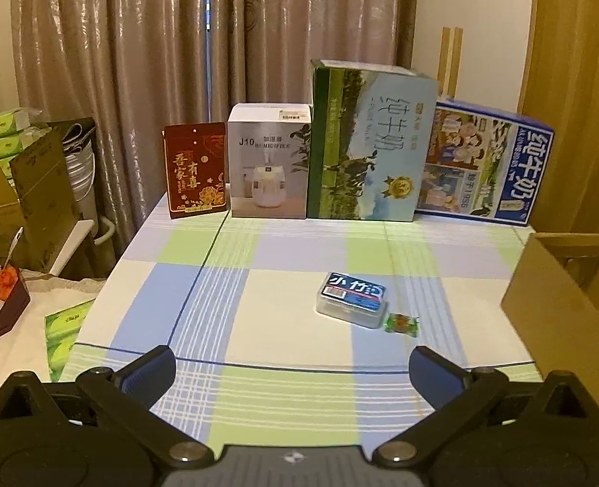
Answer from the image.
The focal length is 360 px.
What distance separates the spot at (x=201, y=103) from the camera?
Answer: around 53.0 in
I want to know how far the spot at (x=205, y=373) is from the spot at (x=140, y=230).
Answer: around 12.8 in
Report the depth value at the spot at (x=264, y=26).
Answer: around 47.6 in
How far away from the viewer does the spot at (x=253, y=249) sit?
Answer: around 21.8 in
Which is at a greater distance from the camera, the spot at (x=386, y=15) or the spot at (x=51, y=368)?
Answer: the spot at (x=386, y=15)
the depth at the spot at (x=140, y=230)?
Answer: around 22.9 in
